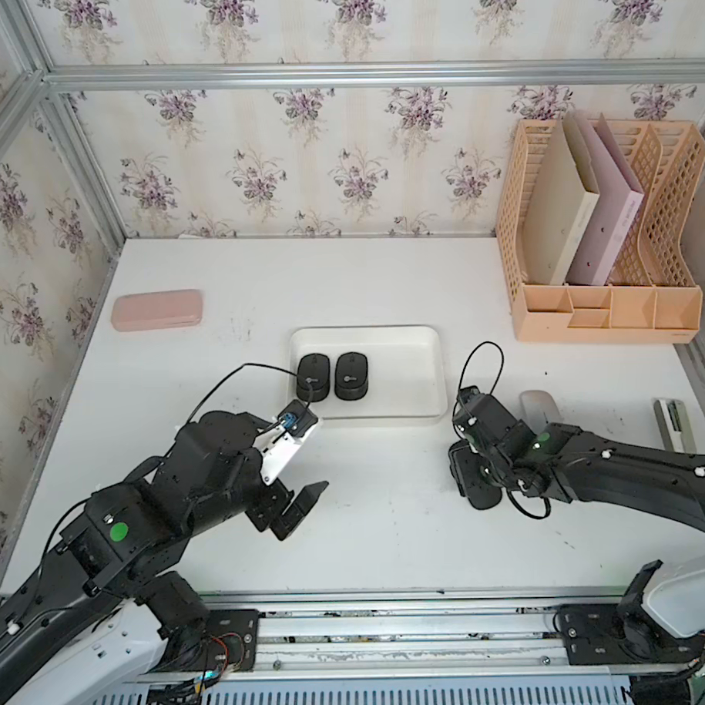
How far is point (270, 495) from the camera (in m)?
0.62
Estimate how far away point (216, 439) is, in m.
0.52
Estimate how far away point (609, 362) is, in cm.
102.6
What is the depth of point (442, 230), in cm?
126.2
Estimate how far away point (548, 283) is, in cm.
103.5
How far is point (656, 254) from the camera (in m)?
1.17
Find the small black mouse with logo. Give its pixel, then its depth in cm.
(314, 375), 97.9 cm
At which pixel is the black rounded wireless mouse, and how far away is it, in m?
(350, 374), 0.970 m
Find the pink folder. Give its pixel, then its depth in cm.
(621, 194), 89.4 cm
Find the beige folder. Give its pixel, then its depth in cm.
(561, 190), 102.5 cm
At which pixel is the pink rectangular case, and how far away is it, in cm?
(167, 309), 107.9 cm
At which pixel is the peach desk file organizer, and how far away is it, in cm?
(652, 293), 102.4 cm
